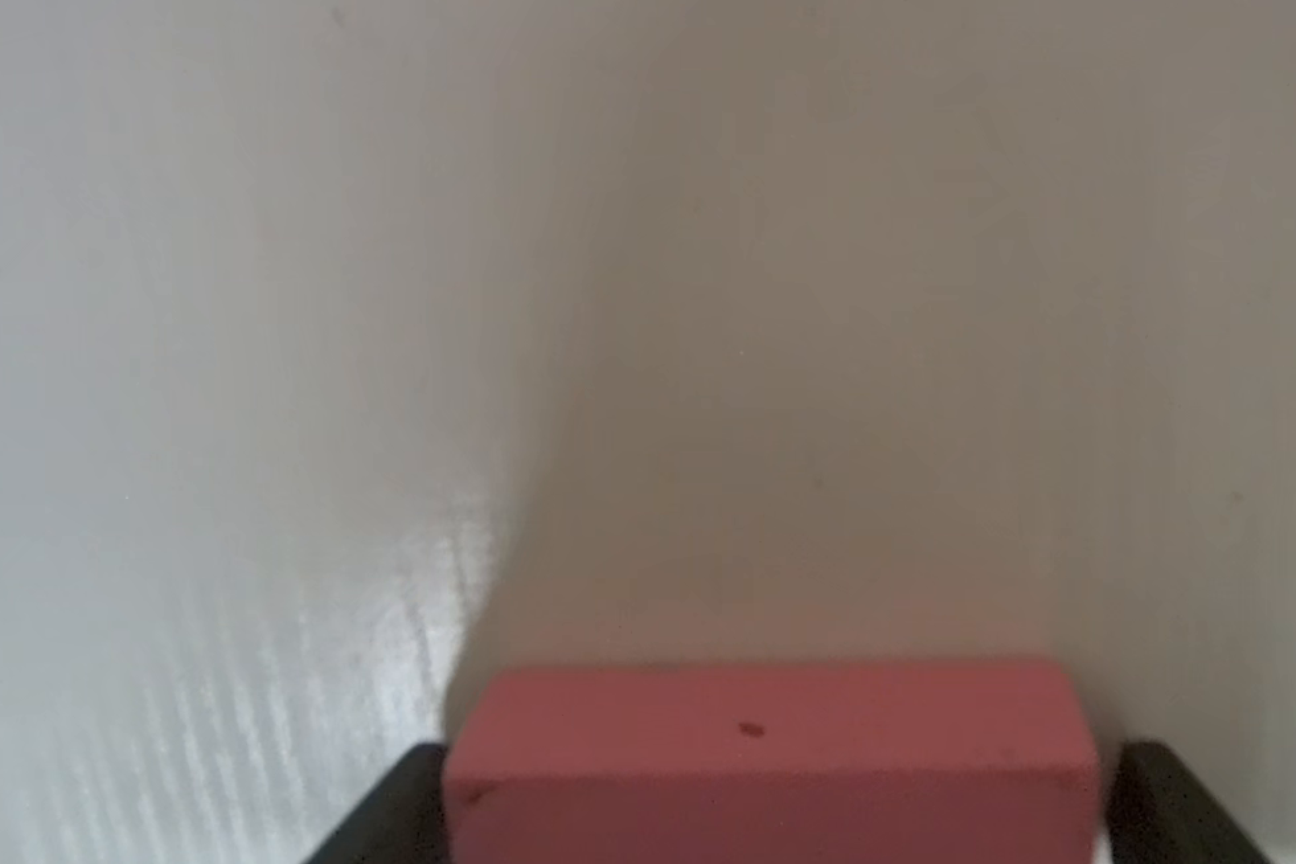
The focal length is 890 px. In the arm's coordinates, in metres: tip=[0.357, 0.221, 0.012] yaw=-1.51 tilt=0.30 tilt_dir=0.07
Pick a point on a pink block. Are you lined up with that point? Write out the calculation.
Pink block: pixel (771, 842)
Where the gripper would land: (771, 814)
Offset right in the image ≈ 0.000 m
Offset up in the image ≈ 0.007 m, ignoring height (the point only appears below the landing spot because of the viewpoint)
Image right, in the arm's axes = (cos(yaw), sin(yaw)) = (cos(-1.51), sin(-1.51)) = (0.061, -0.998)
Image up, in the arm's axes = (-sin(yaw), cos(yaw)) = (0.998, 0.061)
Move = offset right * image right + offset up * image up = 0.000 * (0.061, -0.998) + 0.007 * (0.998, 0.061) = (0.007, 0.000) m
Goal = tip + move = (0.357, 0.221) + (0.007, 0.000) = (0.364, 0.221) m
Length of the move = sqrt(0.007^2 + 0.000^2) = 0.007 m
Lined up (within 0.02 m)? 0.007 < 0.02, so yes
